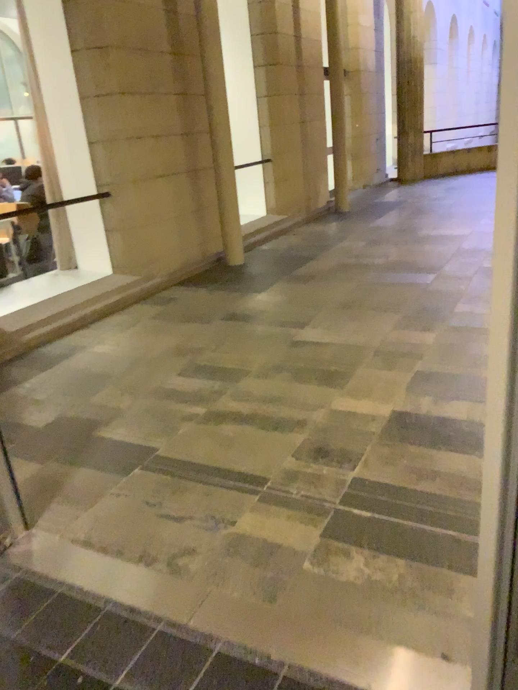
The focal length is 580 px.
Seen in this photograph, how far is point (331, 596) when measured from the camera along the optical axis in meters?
1.76

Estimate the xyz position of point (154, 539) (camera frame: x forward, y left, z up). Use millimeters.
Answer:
(2080, 374, -727)

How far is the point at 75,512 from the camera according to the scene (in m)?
2.27

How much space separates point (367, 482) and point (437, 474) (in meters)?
0.28

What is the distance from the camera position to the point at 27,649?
66.1 inches

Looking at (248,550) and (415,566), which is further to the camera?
(248,550)

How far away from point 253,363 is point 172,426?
0.82m

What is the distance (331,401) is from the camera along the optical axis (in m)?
2.98

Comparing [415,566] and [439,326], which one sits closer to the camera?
[415,566]

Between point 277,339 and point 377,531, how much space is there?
2.03 metres

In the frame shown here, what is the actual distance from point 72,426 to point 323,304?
7.42 ft

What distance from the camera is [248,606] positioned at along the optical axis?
5.72 feet

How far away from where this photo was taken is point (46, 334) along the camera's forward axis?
450cm

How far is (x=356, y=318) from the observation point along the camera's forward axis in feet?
13.7

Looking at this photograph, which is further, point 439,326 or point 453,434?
point 439,326

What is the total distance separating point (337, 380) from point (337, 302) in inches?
57.6

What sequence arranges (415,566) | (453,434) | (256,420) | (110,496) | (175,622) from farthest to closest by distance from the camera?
1. (256,420)
2. (453,434)
3. (110,496)
4. (415,566)
5. (175,622)

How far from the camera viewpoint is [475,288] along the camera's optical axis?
4.48 meters

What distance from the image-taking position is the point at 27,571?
198 centimetres

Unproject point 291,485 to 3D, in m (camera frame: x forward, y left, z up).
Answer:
(2.33, -0.14, -0.60)

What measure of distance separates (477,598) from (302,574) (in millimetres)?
800

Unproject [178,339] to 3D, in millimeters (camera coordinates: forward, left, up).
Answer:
(4102, 566, -15)

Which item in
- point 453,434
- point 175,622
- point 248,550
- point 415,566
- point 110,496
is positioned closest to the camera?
point 175,622
